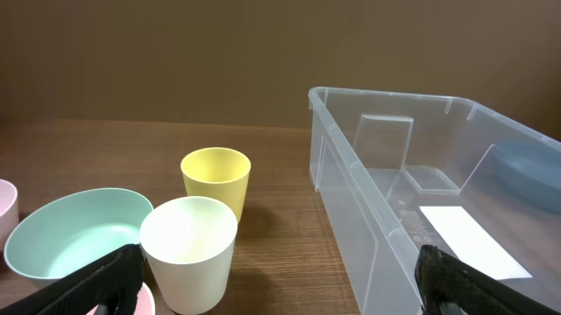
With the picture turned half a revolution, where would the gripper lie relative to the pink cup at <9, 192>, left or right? left
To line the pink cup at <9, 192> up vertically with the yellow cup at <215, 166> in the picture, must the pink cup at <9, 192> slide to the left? no
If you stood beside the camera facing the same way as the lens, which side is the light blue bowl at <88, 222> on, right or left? left
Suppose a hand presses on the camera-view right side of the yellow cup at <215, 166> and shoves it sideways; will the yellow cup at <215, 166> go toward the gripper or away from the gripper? away from the gripper
